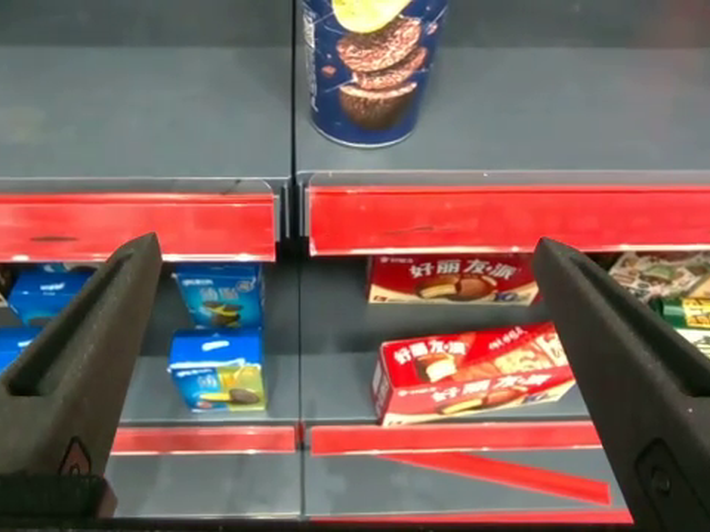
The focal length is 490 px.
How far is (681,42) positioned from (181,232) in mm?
379

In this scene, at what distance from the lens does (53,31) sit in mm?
343

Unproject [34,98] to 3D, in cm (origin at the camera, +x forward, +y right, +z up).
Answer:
(29.5, -20.8, 10.9)

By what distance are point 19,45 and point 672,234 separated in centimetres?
45.2

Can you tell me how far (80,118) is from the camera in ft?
0.938

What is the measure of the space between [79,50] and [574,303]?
367 millimetres

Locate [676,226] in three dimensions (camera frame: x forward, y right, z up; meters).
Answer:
(0.291, 0.184, 0.022)

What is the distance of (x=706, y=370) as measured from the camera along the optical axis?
0.285ft

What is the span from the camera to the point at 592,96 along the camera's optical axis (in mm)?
323

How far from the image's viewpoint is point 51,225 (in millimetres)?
256

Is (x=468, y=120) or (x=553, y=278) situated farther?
(x=468, y=120)

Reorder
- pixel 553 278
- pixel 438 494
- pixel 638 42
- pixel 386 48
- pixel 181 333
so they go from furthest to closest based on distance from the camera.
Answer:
pixel 438 494
pixel 181 333
pixel 638 42
pixel 386 48
pixel 553 278

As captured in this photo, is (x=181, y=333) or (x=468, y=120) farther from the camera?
(x=181, y=333)

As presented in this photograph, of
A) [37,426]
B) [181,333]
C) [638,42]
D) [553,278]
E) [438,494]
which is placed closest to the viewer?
[37,426]

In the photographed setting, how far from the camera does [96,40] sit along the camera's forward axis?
337mm

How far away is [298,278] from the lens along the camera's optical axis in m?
0.710

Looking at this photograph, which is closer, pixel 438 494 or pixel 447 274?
pixel 447 274

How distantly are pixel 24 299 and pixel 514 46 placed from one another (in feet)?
1.823

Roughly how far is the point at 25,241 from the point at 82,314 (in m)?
0.218

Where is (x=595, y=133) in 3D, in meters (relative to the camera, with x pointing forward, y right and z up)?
(0.300, 0.143, 0.079)

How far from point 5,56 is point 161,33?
0.111 m

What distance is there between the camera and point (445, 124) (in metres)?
0.298

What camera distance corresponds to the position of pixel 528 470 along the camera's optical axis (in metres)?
0.900
